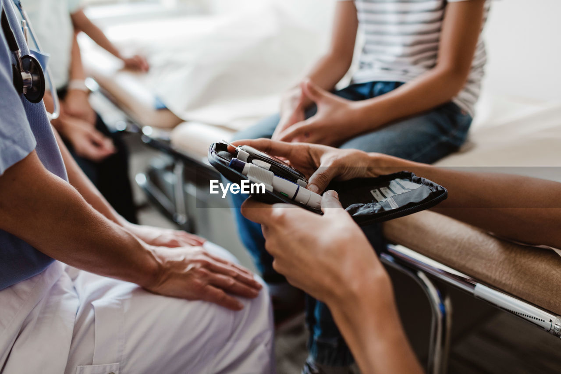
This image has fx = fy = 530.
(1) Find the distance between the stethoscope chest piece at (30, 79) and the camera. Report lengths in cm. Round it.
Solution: About 50 cm.
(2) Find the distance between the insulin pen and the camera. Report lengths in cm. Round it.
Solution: About 47 cm.
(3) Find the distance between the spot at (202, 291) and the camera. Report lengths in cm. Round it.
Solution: About 64 cm.
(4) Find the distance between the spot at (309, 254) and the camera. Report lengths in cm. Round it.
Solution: About 43 cm.
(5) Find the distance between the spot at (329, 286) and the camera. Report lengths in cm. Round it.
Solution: About 42 cm.
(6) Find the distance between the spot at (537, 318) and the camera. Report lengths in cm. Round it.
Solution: About 59 cm.
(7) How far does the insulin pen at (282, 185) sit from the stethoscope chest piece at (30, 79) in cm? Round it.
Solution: About 26 cm.
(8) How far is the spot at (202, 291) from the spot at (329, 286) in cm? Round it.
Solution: About 26 cm.
